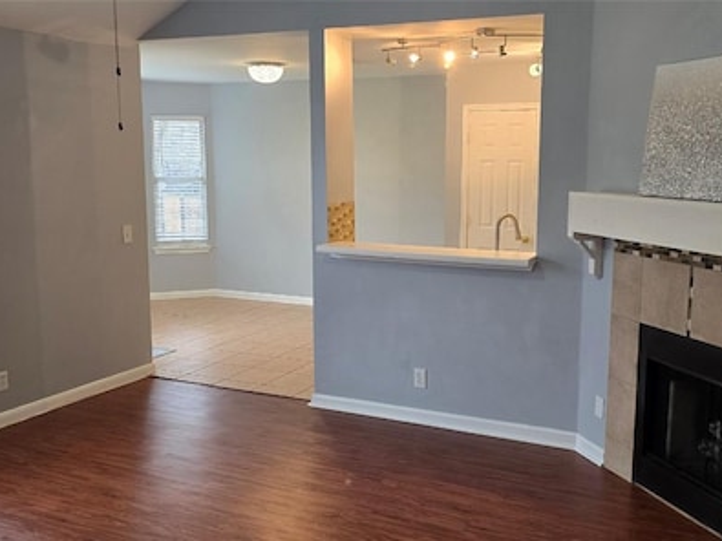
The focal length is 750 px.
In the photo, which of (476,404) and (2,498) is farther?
(476,404)

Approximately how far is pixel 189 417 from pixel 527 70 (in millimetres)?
3879

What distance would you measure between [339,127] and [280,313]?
131 inches

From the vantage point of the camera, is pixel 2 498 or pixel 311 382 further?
pixel 311 382

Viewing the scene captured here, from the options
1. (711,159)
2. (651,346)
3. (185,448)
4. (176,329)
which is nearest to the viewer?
(711,159)

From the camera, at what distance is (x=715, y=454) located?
10.3 feet

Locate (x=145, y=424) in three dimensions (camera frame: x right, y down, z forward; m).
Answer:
(-1.23, 0.88, 4.38)

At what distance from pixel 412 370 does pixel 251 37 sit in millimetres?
2215

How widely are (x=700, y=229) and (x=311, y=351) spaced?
371 cm

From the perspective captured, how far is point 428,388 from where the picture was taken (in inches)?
170

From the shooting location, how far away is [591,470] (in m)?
3.65

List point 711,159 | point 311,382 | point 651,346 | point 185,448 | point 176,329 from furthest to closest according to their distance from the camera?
point 176,329
point 311,382
point 185,448
point 651,346
point 711,159

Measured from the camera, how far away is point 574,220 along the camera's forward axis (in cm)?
348

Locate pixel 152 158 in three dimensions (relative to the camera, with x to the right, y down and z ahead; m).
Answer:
(-2.16, -1.17, 7.94)

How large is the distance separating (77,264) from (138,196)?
0.63 meters

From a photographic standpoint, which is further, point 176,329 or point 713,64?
point 176,329

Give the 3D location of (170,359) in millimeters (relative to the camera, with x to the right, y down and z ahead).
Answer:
(-1442, 675, 5814)

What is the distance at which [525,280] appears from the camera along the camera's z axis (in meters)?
3.93

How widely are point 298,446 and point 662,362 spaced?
1896 mm

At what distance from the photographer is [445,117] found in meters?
6.91

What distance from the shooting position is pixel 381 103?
284 inches

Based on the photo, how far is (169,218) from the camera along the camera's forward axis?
8.14 m

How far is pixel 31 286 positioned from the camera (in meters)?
4.47
